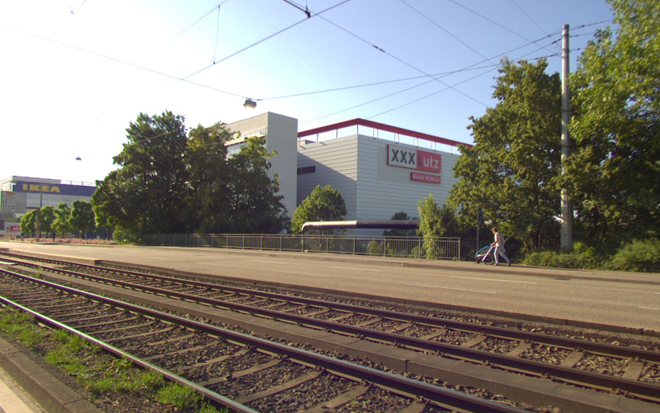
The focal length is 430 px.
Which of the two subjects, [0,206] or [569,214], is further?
[0,206]

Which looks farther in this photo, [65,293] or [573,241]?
[573,241]

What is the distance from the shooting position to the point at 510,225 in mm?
26695

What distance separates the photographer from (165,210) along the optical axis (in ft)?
173

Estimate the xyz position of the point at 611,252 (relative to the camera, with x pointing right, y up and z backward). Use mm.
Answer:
(12780, -2011, -19101)

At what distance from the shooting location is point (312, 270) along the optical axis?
19771 mm

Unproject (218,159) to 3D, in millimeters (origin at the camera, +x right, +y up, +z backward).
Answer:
(-13202, 5320, -50735)

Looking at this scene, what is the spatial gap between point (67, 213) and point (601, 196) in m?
82.0

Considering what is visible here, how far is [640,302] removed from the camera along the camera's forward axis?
33.5 feet

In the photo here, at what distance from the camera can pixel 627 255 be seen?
17.4 meters

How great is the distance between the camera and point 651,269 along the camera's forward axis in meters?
16.8

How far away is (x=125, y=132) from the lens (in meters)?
52.3

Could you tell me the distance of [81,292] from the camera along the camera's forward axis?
11776 millimetres

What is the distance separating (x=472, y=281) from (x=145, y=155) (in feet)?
150

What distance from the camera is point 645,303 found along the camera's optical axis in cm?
1021

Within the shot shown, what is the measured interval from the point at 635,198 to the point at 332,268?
13561mm

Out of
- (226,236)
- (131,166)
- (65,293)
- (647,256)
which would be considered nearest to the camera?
(65,293)

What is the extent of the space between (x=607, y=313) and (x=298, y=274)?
11.5m

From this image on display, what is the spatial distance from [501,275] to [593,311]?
8.63 metres

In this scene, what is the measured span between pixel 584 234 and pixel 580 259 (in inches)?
93.8

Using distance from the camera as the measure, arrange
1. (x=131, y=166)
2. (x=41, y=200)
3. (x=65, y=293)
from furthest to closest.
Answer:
(x=41, y=200)
(x=131, y=166)
(x=65, y=293)

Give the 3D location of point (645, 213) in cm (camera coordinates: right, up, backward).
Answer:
(1436, -32, -1923)

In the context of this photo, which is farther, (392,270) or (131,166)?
(131,166)
